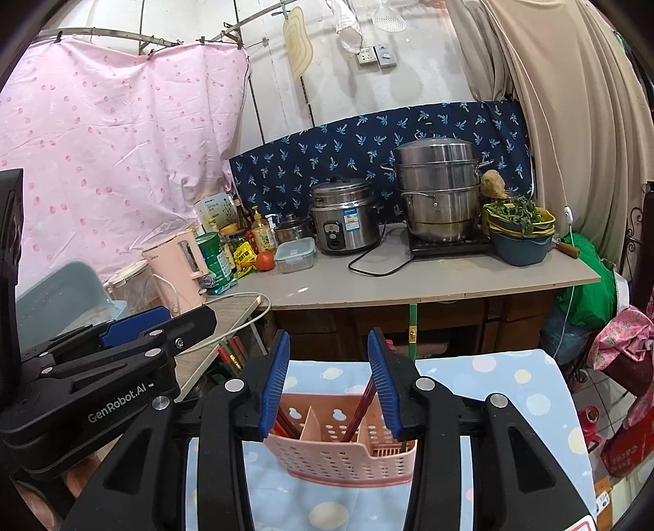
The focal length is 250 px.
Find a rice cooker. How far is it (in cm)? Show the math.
Position in the image: (343, 210)
Edge pixels: (313, 220), (376, 208)
Apparent span = sqrt((376 - 313)^2 + (220 - 208)^2) = 64 px
Physical span ≈ 23.3 cm
Depth = focal length * physical span / apparent span = 250 * 23.3 / 64 = 91.0 cm
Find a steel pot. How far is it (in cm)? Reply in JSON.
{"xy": [439, 216], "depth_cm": 70.7}
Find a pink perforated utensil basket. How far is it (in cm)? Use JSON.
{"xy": [373, 460], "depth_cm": 21.1}
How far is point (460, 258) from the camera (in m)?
0.726
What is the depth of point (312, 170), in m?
1.097
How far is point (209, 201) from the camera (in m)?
1.071
